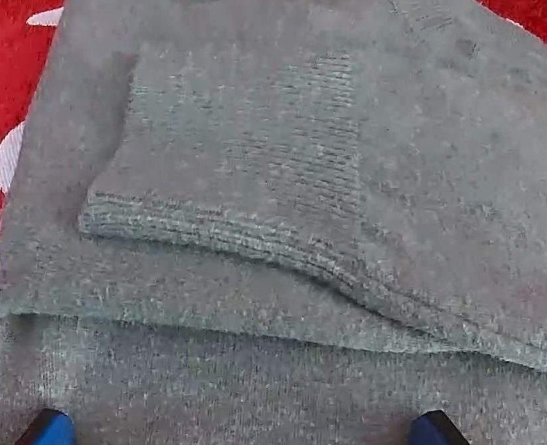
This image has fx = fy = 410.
1. So how far away from us is the small grey knit sweater at (x=306, y=214) in this picture? Answer in mm. A rough figure will do. Just the number.
114
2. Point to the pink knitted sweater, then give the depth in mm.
Not in this picture
